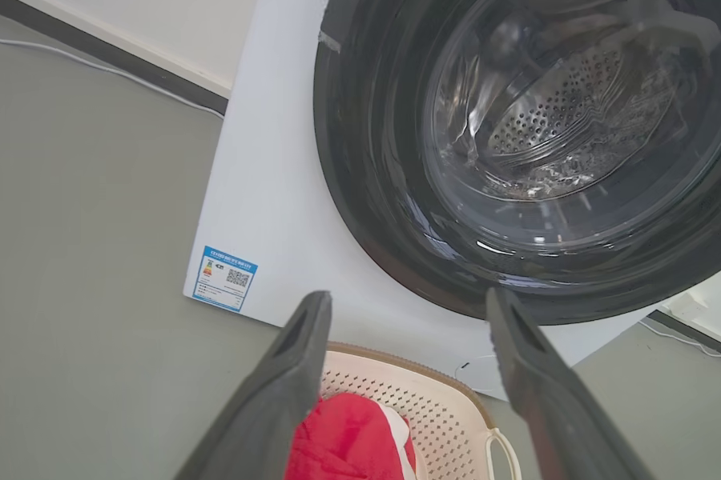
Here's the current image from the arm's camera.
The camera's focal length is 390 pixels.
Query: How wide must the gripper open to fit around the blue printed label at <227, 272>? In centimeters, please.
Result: 7.0 cm
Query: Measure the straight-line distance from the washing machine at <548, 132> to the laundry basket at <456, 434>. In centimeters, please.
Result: 40.9 cm
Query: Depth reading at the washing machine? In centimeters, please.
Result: 42.3 cm
